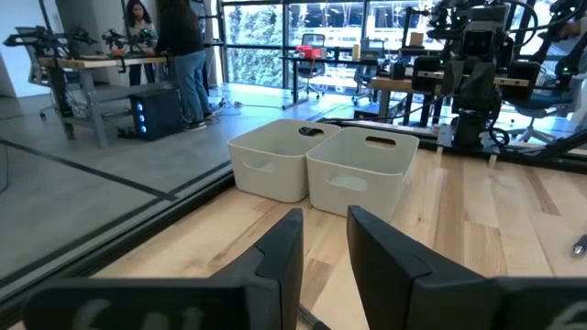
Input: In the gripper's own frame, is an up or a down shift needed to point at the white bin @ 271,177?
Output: down
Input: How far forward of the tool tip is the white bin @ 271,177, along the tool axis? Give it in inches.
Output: ~12.7 inches
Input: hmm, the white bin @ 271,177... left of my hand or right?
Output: left
